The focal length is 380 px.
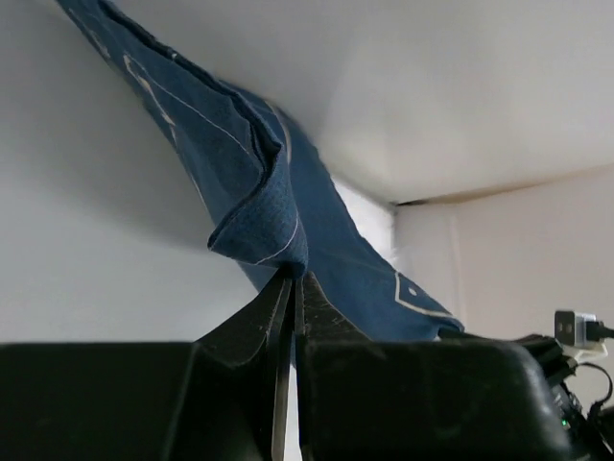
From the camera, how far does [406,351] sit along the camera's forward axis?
33 mm

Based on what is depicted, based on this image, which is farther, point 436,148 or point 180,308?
point 436,148

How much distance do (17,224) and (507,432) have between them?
1.125 ft

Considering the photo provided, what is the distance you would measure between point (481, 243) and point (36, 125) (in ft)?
2.705

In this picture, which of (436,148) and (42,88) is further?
(436,148)

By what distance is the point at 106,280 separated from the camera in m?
0.328

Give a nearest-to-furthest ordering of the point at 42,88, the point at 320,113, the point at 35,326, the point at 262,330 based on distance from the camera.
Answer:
the point at 262,330, the point at 35,326, the point at 42,88, the point at 320,113

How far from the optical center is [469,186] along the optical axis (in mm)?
794

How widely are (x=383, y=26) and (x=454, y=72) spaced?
11.4cm

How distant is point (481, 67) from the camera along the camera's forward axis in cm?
41.2

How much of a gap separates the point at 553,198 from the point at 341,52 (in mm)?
606

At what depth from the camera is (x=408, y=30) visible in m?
0.360

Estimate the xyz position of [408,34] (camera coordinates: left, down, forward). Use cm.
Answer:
(-9.7, -19.8, 36.6)

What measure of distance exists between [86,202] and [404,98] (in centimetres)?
37.7

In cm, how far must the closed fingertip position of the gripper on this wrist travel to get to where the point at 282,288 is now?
3.1

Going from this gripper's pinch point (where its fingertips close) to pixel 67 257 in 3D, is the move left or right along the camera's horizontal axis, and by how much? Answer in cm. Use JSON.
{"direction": "left", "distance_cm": 19.2}

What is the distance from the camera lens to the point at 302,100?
19.11 inches

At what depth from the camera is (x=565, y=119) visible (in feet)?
1.689

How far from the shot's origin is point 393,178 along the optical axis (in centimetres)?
75.6

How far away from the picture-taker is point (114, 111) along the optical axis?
349mm

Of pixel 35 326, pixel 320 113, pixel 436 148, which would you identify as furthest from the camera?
pixel 436 148

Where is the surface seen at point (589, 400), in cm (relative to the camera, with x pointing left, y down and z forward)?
(-50.0, 29.5, 66.4)

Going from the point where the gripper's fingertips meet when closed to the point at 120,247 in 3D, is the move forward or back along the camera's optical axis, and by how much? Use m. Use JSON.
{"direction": "forward", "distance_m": 0.191}

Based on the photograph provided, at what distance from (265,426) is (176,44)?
41.8cm

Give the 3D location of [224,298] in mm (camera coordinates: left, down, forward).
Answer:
(98, 72, 434)

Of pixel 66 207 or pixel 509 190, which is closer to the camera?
pixel 66 207

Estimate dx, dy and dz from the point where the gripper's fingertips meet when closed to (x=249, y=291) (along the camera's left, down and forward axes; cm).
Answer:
(6.9, 5.3, 31.9)
